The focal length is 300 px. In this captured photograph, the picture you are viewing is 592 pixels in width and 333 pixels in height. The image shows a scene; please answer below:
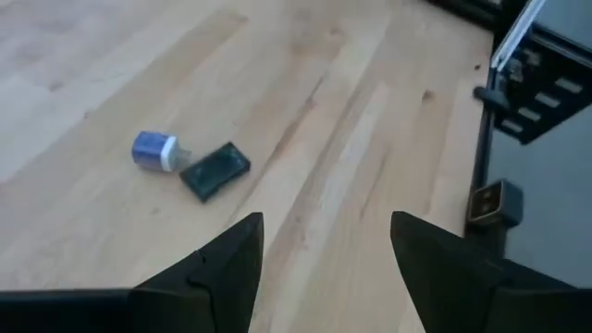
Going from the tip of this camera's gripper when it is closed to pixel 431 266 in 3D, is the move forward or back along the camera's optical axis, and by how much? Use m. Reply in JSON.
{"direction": "back", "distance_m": 0.030}

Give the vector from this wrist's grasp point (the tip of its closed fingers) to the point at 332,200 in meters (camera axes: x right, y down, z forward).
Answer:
(0.027, 0.014, 0.217)

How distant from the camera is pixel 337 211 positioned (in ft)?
1.054

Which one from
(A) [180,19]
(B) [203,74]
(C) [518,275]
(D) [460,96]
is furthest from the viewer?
(D) [460,96]

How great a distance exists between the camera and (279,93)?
0.384 m

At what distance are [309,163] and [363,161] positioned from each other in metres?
0.067

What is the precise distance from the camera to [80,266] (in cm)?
24.7

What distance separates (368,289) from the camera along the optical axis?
28.8 centimetres

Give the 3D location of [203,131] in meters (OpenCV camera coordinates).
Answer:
(-0.106, -0.042, 0.334)

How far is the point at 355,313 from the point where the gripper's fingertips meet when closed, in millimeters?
205

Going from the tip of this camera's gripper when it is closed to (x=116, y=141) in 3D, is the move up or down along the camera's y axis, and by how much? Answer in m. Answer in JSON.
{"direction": "up", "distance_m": 0.048}

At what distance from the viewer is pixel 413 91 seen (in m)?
0.441

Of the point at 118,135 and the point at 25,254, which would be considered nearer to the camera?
the point at 25,254

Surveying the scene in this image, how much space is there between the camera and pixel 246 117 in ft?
1.167

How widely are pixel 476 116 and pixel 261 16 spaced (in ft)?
1.168

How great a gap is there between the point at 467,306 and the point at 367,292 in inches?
9.44

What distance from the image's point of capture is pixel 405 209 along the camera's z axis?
0.341 m

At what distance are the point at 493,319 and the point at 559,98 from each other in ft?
2.477

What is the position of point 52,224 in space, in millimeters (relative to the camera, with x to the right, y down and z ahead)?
(-214, 47, 258)

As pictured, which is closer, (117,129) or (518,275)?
(518,275)

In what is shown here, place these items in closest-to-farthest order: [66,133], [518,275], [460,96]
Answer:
1. [518,275]
2. [66,133]
3. [460,96]

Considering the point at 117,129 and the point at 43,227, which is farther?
the point at 117,129

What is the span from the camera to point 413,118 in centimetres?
41.3

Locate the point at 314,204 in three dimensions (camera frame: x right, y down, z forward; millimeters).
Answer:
(18, 37, 320)

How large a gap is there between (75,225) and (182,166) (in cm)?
10.4

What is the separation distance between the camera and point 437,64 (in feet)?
1.590

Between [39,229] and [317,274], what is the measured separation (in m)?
0.247
